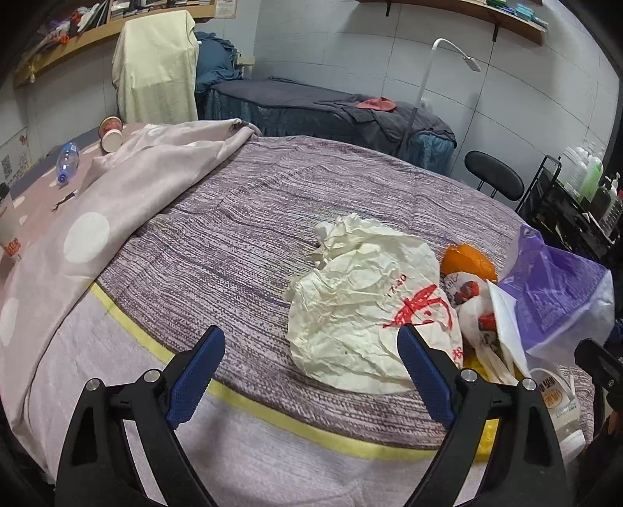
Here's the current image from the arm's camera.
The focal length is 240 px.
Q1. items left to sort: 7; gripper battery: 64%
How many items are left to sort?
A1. There are 7 items left to sort.

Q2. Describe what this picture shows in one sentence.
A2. A robot gripper with two blue-padded fingers is over a cloth-covered surface holding a crumpled pale paper bag and some plastic packaging, with a bed and a lamp in the background.

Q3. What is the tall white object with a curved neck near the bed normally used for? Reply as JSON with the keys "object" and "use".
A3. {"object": "lamp", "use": "giving light"}

Q4. Say the depth of the spot at (410, 340). Use inches. Leave out the unit.
A4. 3.8

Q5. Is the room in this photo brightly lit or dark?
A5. The room is brightly lit.

